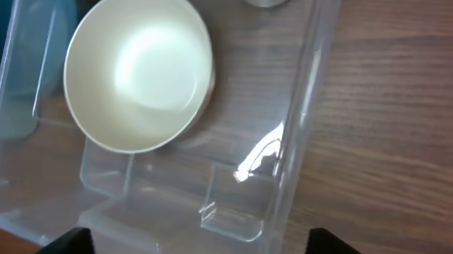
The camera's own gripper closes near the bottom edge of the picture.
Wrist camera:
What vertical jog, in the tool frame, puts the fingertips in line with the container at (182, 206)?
Down by 16.2 cm.
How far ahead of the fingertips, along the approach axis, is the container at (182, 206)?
Approximately 22.9 cm.
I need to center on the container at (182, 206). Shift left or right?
Left.
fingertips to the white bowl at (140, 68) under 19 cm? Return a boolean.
False
